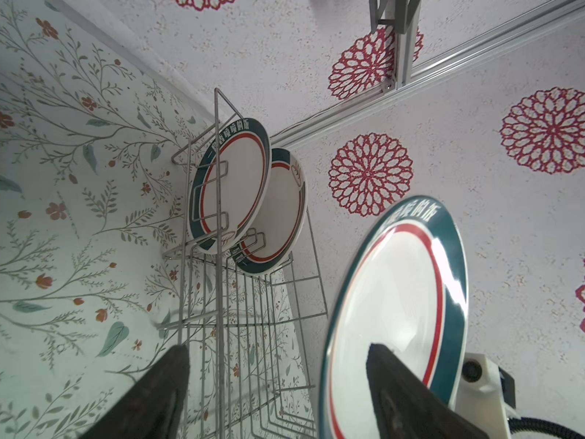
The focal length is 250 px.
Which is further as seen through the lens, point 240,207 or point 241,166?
point 241,166

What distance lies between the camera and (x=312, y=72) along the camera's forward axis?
54.7 centimetres

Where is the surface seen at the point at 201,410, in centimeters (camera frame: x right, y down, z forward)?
(-11.6, 22.7, 30.6)

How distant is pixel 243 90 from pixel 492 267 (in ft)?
2.129

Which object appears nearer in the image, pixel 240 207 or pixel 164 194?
pixel 240 207

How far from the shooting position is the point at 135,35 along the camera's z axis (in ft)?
1.209

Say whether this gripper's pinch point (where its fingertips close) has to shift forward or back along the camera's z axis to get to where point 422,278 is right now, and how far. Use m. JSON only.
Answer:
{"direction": "forward", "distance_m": 0.120}

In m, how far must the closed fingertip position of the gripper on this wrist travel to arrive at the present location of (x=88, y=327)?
0.224

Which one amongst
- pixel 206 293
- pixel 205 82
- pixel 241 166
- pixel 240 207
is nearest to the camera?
pixel 240 207

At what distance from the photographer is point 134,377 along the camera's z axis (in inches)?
9.55

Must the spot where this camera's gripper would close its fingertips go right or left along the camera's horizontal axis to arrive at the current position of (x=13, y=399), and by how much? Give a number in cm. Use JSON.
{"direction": "left", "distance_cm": 19.2}

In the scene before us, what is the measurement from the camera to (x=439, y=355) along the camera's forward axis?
0.767 feet

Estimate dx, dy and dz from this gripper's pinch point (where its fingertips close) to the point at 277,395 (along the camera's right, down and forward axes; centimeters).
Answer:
(-2.4, 26.1, 37.2)

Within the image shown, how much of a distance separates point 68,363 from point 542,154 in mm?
817

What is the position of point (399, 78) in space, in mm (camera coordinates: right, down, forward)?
(248, -309, 589)

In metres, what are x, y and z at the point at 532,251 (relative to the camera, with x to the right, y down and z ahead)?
(0.485, 0.061, 0.530)

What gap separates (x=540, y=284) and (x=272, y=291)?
541 millimetres

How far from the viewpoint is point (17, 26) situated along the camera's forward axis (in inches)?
8.79

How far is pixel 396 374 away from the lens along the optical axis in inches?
3.02

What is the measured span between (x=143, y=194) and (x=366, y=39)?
49.8cm

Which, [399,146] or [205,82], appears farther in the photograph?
[399,146]

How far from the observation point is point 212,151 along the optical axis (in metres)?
0.382

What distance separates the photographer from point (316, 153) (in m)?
0.723

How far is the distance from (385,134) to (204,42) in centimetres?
47.0

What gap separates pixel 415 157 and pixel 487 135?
14.6cm

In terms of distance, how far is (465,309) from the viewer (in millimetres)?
247

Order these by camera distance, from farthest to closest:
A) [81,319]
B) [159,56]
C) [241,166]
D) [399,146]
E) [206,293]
[399,146] → [159,56] → [206,293] → [241,166] → [81,319]
